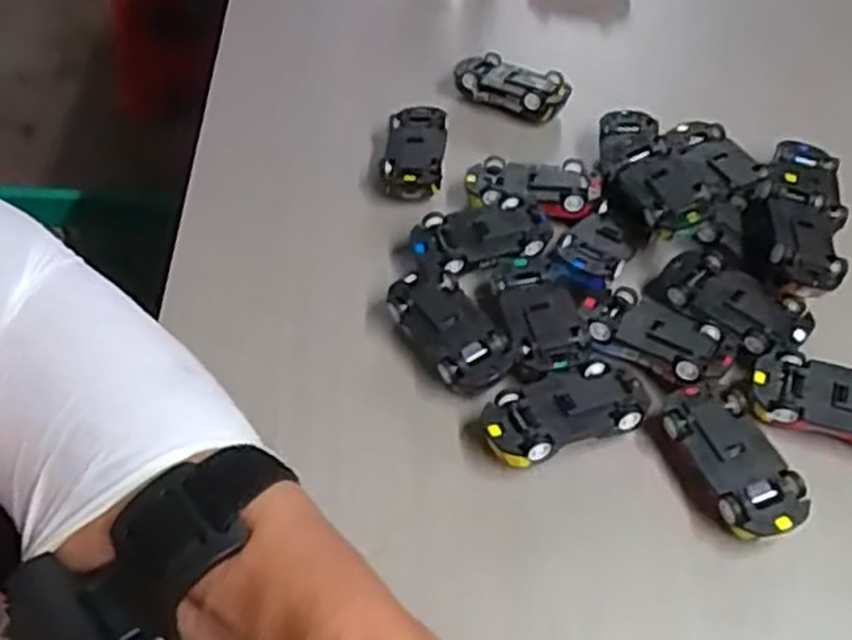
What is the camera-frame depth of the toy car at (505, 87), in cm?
47.7
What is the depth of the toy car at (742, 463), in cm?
32.5
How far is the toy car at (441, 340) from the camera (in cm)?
36.6
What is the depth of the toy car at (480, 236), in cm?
40.0
